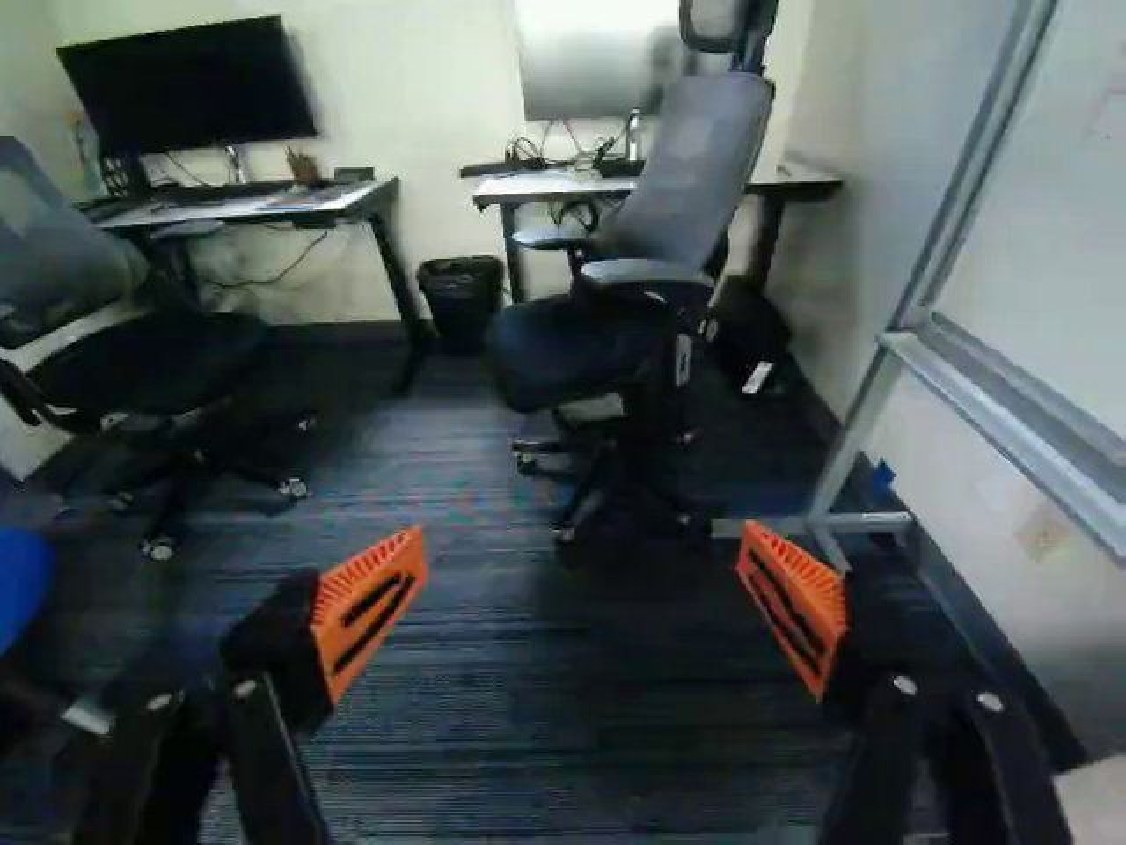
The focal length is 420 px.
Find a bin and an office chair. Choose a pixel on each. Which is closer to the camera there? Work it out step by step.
Bin: pixel (461, 303), depth ≈ 187.2 cm
Office chair: pixel (607, 335), depth ≈ 102.3 cm
Compare the depths: 102.3 < 187.2
Closer to the camera: office chair
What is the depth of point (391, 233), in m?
1.909
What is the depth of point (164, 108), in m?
1.416
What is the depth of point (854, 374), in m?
1.351
